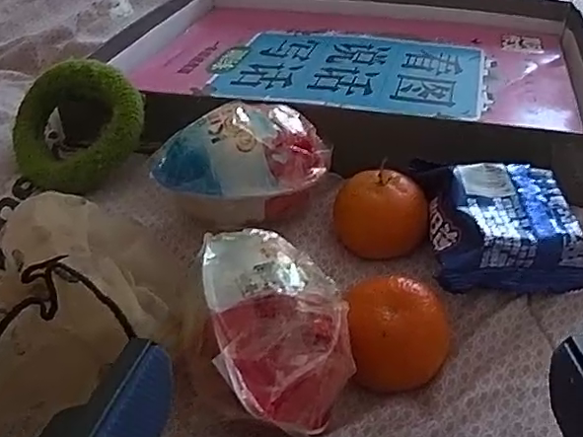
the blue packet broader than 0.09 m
No.
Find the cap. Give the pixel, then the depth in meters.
I'd need a view that shows the cap, and this one doesn't.
